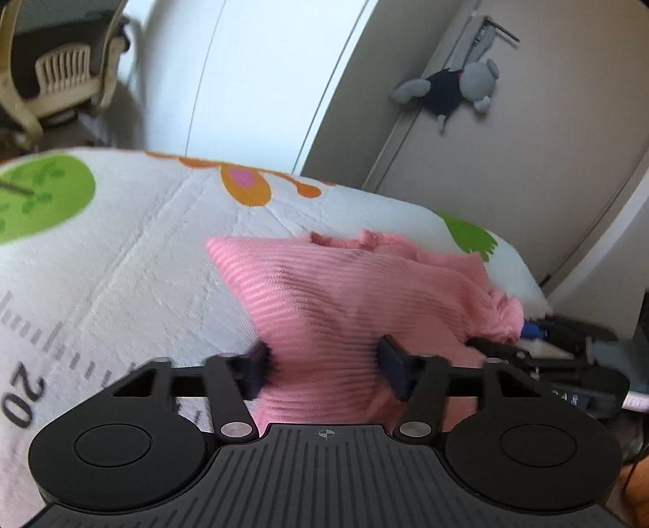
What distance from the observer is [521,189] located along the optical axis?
893 mm

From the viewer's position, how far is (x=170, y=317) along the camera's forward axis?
0.137 m

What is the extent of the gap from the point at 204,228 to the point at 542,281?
1.272 metres

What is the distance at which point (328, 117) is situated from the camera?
0.588 m

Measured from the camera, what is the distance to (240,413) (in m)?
0.067

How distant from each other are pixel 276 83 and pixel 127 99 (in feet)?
2.349

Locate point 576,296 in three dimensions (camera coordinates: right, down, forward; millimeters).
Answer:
(1000, 117, 891)

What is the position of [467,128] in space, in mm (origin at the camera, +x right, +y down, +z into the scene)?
(487, -480, 881)

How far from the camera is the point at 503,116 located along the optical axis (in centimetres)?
79.9

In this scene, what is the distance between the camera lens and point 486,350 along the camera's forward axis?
0.180 m

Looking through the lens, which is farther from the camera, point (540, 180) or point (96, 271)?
point (540, 180)

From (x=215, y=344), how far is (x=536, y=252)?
121.1 cm

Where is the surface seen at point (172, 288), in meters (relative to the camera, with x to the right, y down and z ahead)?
(-0.083, 0.012, 0.149)

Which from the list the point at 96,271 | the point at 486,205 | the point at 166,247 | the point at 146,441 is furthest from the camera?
the point at 486,205

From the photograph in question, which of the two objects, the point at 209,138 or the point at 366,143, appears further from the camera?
the point at 366,143

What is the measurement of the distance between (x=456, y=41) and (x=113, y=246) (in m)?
1.113

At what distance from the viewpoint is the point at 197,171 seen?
22.8 centimetres

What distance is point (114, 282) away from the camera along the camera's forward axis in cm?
13.3

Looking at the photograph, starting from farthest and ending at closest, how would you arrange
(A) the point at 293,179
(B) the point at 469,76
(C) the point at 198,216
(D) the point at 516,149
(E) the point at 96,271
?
(D) the point at 516,149 → (B) the point at 469,76 → (A) the point at 293,179 → (C) the point at 198,216 → (E) the point at 96,271

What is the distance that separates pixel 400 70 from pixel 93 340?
0.889 m

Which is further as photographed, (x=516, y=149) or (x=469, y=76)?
(x=516, y=149)

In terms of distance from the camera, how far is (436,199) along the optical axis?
1067mm

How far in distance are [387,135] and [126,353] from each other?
1.075m
